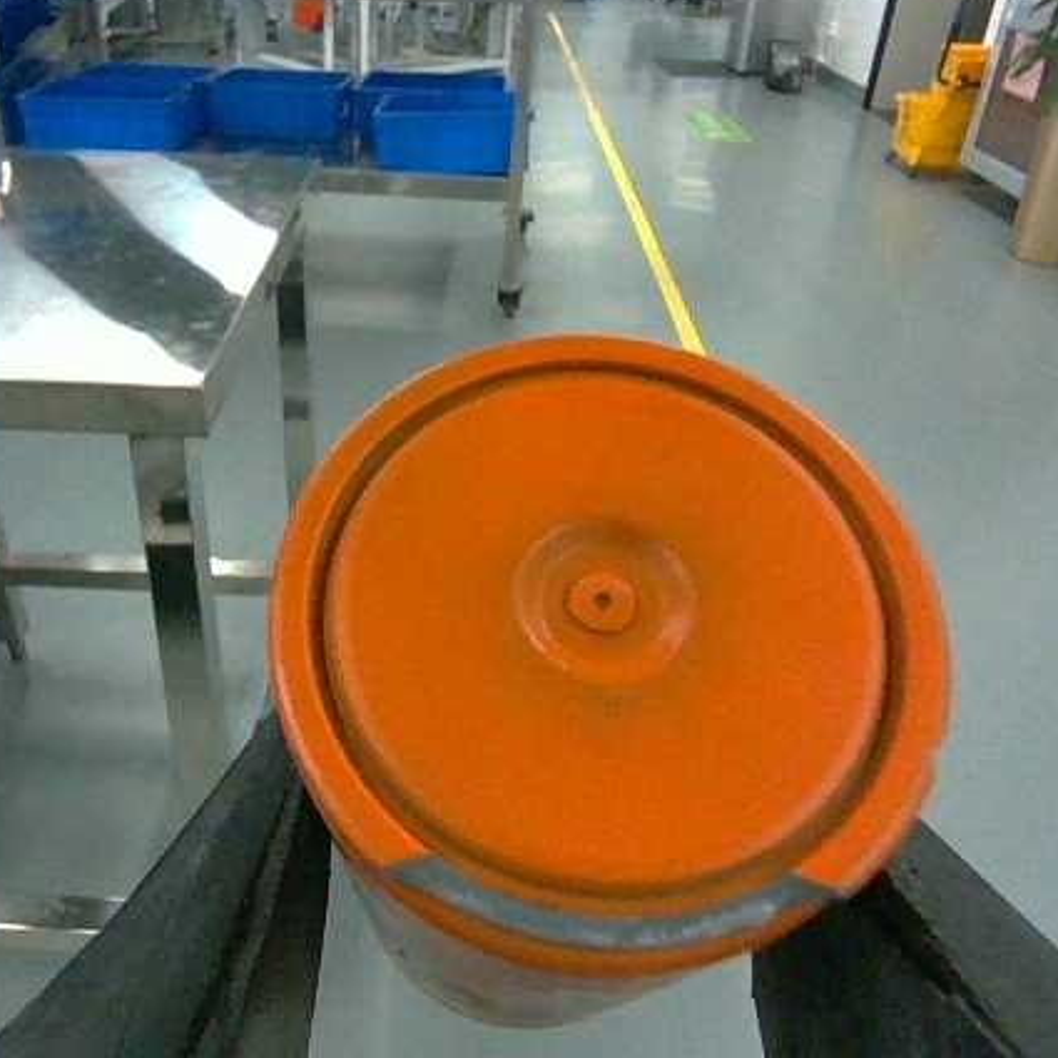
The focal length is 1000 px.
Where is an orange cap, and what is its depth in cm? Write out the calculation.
Pixel: (611, 633)
Edges: (272, 624), (942, 624)
Span in the image = 942 − 272 = 670 px
Actual span ≈ 4.6 cm
Depth = focal length × actual span ÷ span in the image = 1000 × 4.6 ÷ 670 = 6.9 cm
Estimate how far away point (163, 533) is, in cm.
71.2
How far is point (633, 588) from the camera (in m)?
0.066
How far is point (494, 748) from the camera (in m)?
0.063
